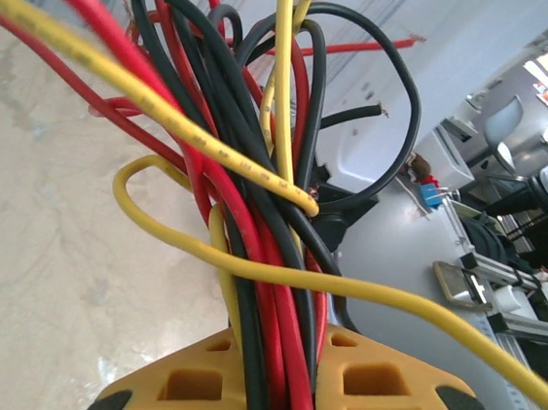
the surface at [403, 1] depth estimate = 54 centimeters
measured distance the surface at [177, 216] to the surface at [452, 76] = 27 centimeters
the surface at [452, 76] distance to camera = 23 centimeters
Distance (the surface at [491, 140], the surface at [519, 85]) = 77 centimeters
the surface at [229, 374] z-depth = 7 centimeters
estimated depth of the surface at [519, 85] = 266 centimeters
